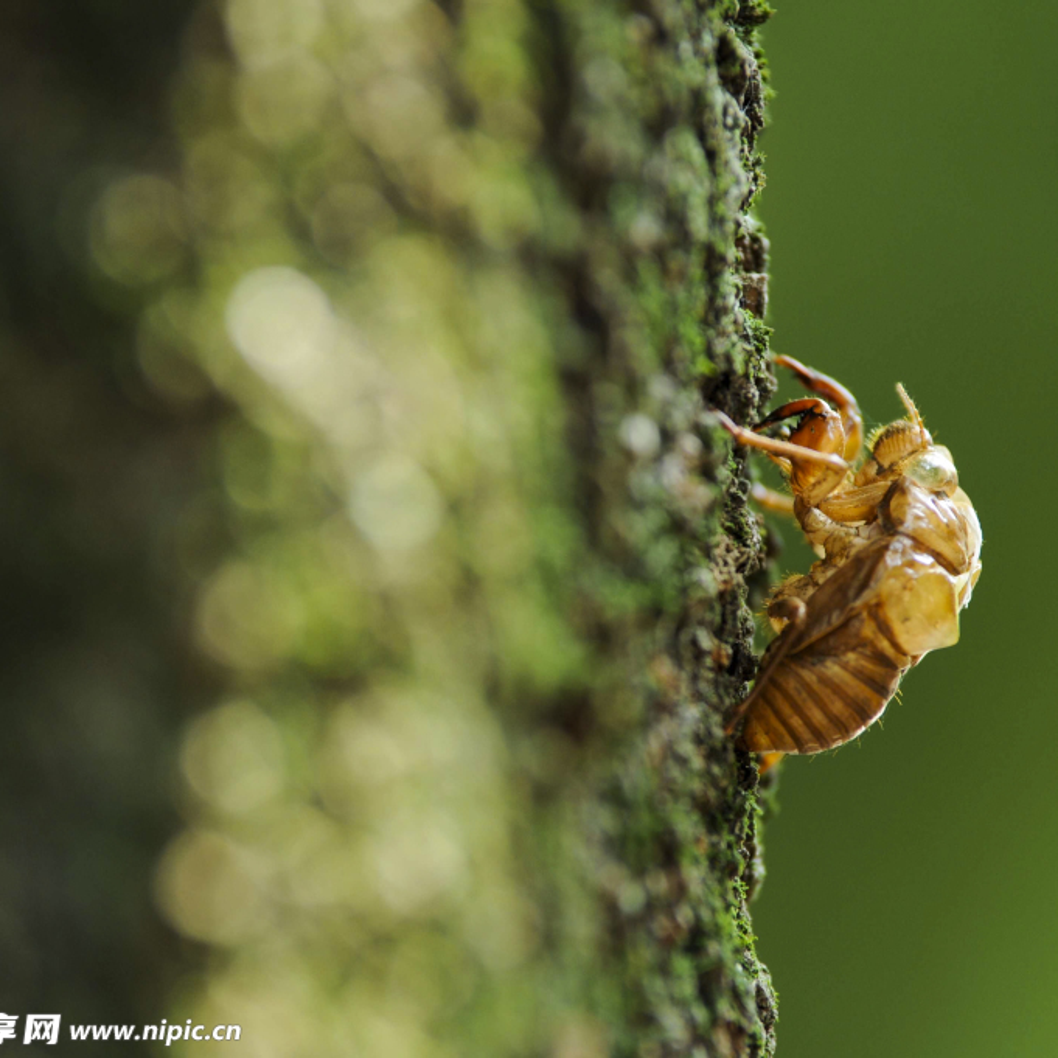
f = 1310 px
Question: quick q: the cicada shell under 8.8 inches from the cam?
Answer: Yes.

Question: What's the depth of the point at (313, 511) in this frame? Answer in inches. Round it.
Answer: Depth: 2 inches.

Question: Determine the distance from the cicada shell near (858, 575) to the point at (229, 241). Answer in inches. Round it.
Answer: roughly 2 inches

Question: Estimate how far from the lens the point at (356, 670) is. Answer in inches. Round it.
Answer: The depth is 2 inches.

